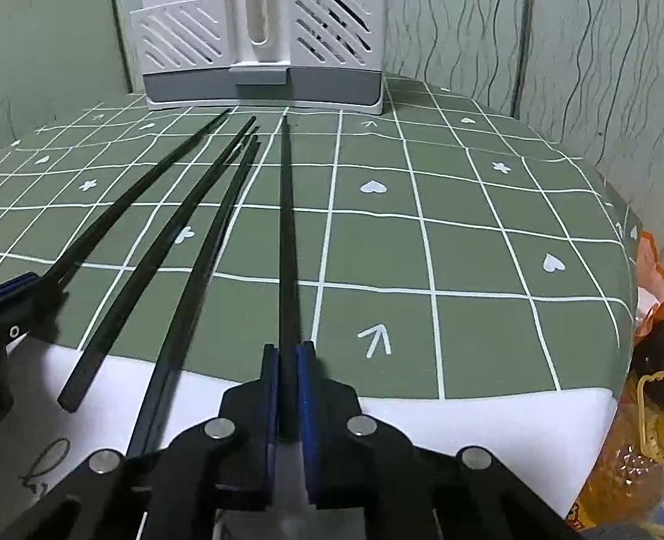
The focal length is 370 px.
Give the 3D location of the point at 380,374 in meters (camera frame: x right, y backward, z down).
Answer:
(0.018, -0.127, 0.037)

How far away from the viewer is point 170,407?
0.111 metres

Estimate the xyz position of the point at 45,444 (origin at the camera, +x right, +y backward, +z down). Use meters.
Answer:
(-0.099, -0.091, 0.063)

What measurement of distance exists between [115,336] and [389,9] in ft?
2.062

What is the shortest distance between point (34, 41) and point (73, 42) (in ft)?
0.357

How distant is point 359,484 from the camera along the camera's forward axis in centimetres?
6.7

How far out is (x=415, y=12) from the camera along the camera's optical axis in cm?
49.6

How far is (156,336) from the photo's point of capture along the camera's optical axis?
130 mm

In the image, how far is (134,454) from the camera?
0.314 ft

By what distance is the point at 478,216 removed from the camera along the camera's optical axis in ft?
0.644

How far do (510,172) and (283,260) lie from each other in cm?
18.0

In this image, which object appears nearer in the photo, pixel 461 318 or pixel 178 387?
pixel 178 387

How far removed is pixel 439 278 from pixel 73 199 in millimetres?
228

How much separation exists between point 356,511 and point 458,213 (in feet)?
0.521

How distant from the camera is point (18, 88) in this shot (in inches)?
18.91

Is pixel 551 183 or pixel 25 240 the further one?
pixel 551 183

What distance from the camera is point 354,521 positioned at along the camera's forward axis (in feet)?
0.283

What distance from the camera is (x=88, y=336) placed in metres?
0.129

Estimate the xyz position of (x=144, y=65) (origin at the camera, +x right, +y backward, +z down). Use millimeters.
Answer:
(-177, -289, -202)

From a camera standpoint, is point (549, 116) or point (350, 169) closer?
point (350, 169)

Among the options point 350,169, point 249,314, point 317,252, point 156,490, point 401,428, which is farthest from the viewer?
point 350,169

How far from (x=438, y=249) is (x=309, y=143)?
5.03 inches

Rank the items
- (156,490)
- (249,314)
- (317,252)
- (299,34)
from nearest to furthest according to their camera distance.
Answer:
1. (156,490)
2. (249,314)
3. (317,252)
4. (299,34)
